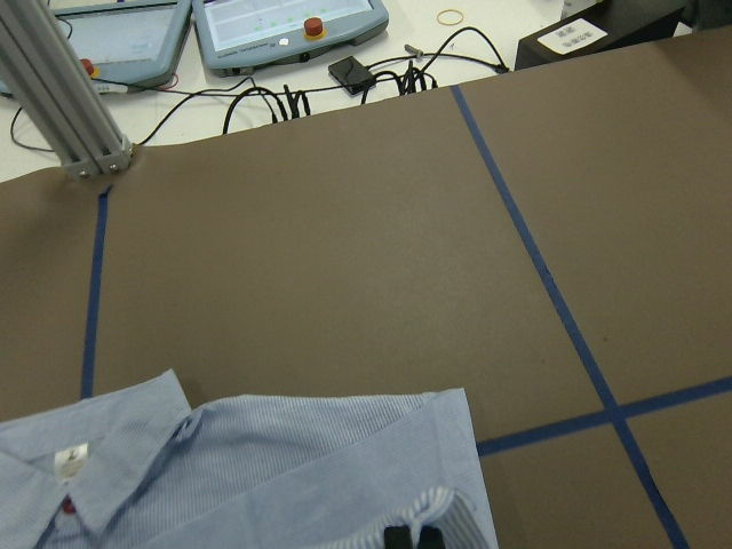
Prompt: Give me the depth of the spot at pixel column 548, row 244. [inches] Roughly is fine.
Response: 19 inches.

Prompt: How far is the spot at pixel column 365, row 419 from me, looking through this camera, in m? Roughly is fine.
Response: 0.39 meters.

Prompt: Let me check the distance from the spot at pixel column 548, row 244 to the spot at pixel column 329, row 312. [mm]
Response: 206 millimeters.

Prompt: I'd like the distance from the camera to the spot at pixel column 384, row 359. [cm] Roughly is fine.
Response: 43 centimeters.

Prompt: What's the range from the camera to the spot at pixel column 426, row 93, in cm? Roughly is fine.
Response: 61 centimeters.

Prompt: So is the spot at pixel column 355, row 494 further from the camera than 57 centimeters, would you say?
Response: No.

